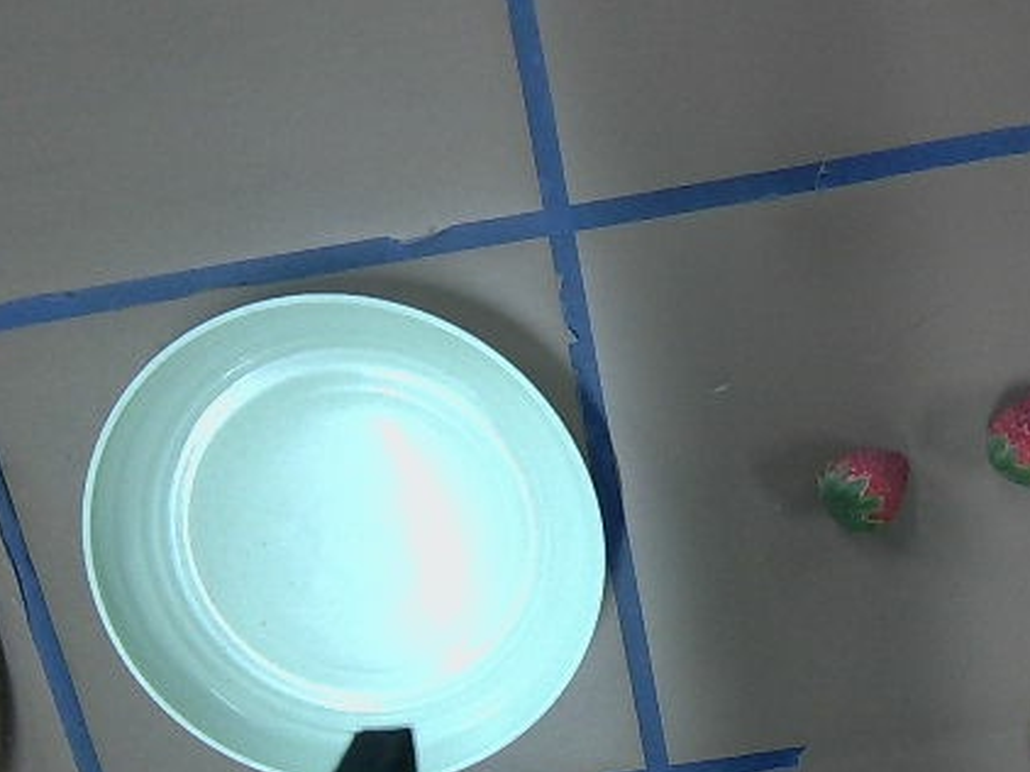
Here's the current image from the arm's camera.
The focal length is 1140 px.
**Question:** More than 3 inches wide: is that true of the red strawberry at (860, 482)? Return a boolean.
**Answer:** false

